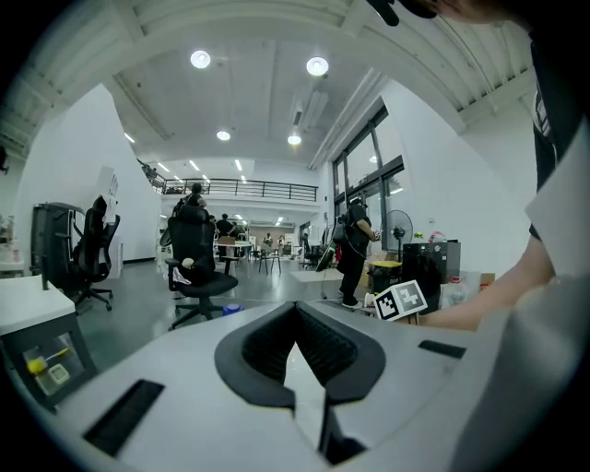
(1) What distance separates the point at column 330, row 135 from the camera? Answer in feet. Use a full sentence.
Solution: The point at column 330, row 135 is at a depth of 14.9 ft.
(2) I'd like to know which is nearer the camera: the point at column 295, row 274 or the point at column 410, row 228. Use a full sentence.
Solution: For the point at column 295, row 274 versus the point at column 410, row 228, closer to the camera is the point at column 410, row 228.
(3) what is distance of the point at column 371, row 284 to the camera
Answer in feet. Use a full sentence.
Solution: The picture puts the point at column 371, row 284 at a depth of 7.6 ft.
(4) What is the range offset of the point at column 251, row 159 behind the point at column 337, row 300? Answer in feet. Use a full sentence.
Solution: The difference in camera distance, the point at column 251, row 159 minus the point at column 337, row 300, is 14.4 ft.
(5) How far is the point at column 175, row 218 from where the picture was taken? Answer in feet. Use a full sentence.
Solution: Along the camera's viewing axis, the point at column 175, row 218 is 3.8 ft out.
(6) Measure the straight-line distance from the point at column 175, row 218 to the point at column 371, row 284. Answer in feet. Use a full sentence.
Solution: The distance separating the point at column 175, row 218 and the point at column 371, row 284 is roughly 10.1 ft.
